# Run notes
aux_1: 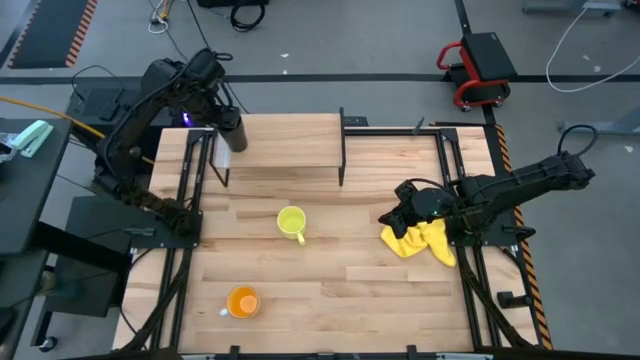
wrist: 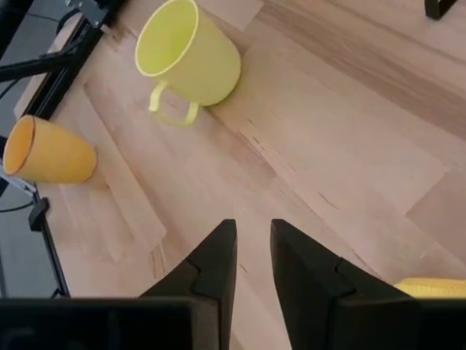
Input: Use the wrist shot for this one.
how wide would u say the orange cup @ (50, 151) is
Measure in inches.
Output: about 3.2 in
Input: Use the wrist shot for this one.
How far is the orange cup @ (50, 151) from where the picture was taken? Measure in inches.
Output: about 16.8 in
